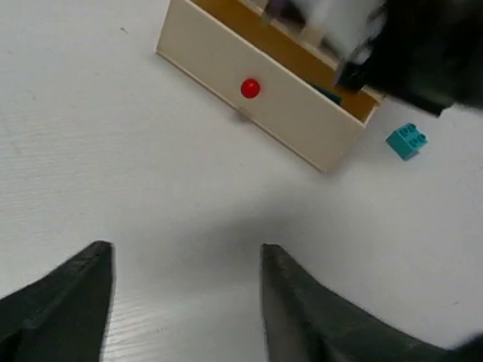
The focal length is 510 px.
In camera coordinates, the drawer @ 214,36 has a depth of 49.3 centimeters.
Relative to the end effector, the drawer @ 214,36 falls on the right.
